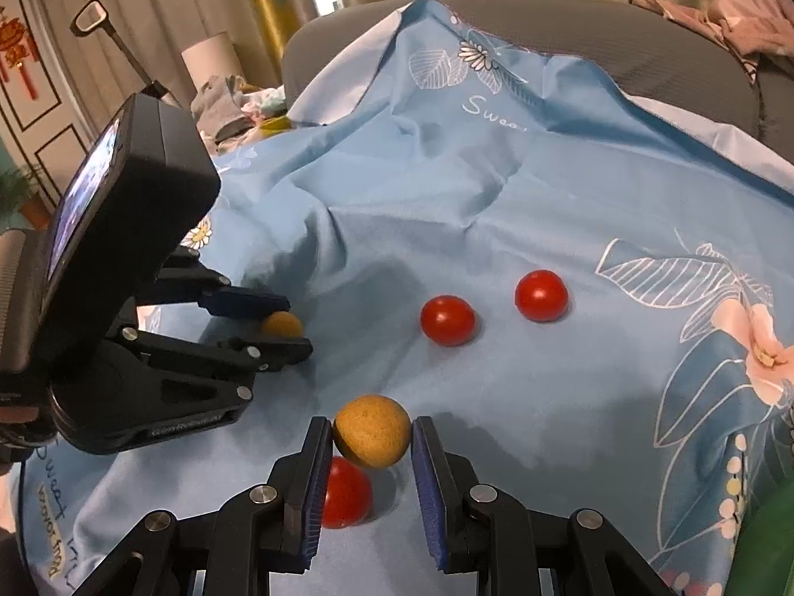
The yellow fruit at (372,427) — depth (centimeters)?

11.0

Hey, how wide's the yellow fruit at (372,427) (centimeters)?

2.5

